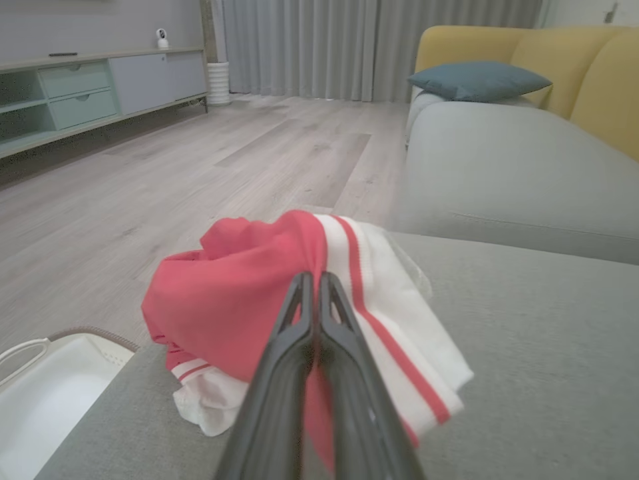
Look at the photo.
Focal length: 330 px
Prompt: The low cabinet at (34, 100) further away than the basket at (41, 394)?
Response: yes

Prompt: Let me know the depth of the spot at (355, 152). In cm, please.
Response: Somewhere near 200 centimeters.

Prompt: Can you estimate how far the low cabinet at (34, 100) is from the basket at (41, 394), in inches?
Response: roughly 68 inches

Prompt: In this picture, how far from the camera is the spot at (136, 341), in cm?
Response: Depth: 75 centimeters.

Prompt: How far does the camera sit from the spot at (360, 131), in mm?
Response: 2467 millimeters.

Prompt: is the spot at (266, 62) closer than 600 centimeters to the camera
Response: yes

